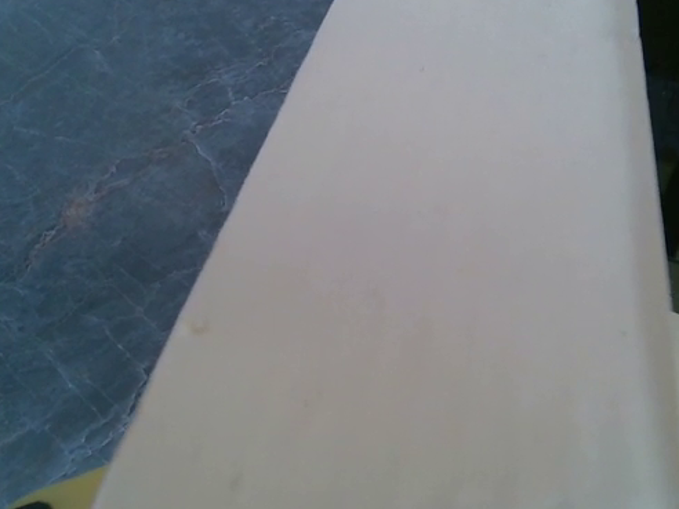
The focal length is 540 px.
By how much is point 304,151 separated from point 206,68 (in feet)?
0.723

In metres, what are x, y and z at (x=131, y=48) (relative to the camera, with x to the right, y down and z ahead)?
(-0.102, -0.101, 0.271)

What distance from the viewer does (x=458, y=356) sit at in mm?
65

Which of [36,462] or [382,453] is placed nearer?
[382,453]

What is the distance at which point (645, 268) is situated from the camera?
6.9 centimetres

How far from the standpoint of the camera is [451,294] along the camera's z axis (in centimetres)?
7.0

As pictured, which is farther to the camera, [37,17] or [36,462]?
[37,17]

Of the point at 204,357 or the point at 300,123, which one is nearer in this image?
the point at 204,357

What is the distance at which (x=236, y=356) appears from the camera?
69 mm

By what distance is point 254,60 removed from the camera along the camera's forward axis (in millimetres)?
296

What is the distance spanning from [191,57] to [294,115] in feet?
0.712

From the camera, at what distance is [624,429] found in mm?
59

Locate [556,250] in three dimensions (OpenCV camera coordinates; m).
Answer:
(0.029, -0.001, 0.072)

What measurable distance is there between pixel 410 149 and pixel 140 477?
0.058m

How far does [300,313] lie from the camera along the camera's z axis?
7.1 cm

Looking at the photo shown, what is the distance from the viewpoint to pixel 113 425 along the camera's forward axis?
209 mm

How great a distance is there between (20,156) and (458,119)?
213 mm

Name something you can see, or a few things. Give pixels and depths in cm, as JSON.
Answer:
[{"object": "broad cream wall", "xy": [449, 275], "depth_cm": 7.2}]
